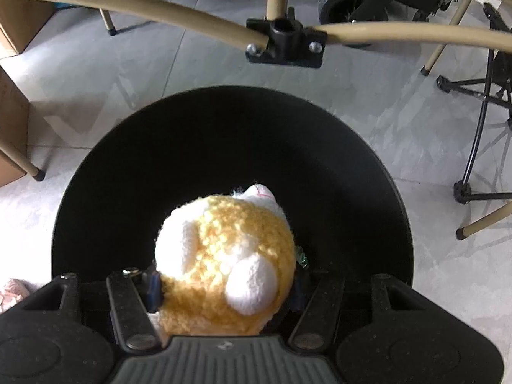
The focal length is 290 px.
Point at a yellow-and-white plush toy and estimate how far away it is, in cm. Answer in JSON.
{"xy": [224, 252], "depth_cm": 9.4}
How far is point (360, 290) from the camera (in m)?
0.085
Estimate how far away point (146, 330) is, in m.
0.061
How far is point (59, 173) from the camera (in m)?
0.479
